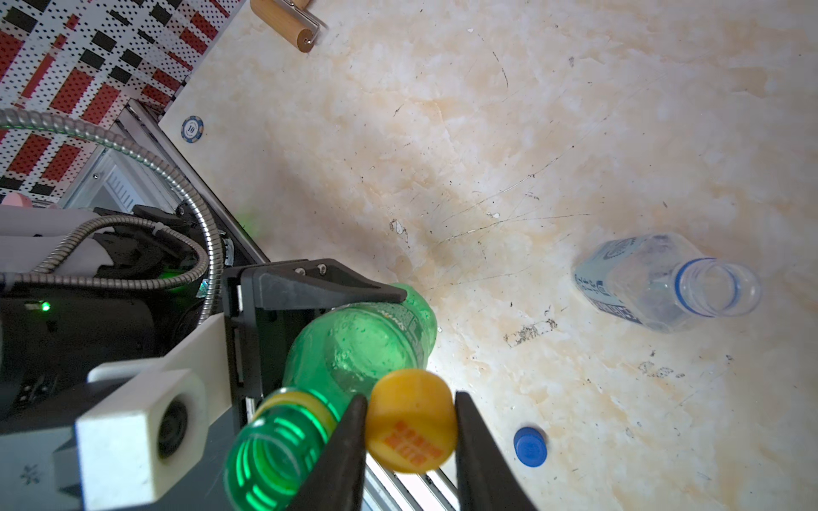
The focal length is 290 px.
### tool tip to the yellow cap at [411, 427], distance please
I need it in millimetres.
About 14 millimetres from the yellow cap at [411, 427].

